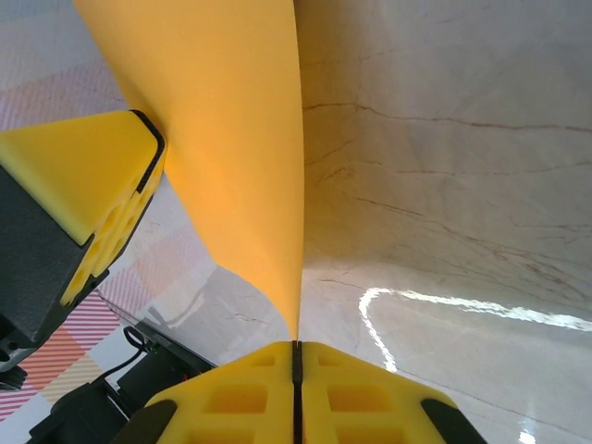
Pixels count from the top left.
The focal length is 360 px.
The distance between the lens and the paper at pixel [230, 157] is 10.7cm.
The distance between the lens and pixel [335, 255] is 11.1cm.
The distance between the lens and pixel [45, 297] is 10.0cm.
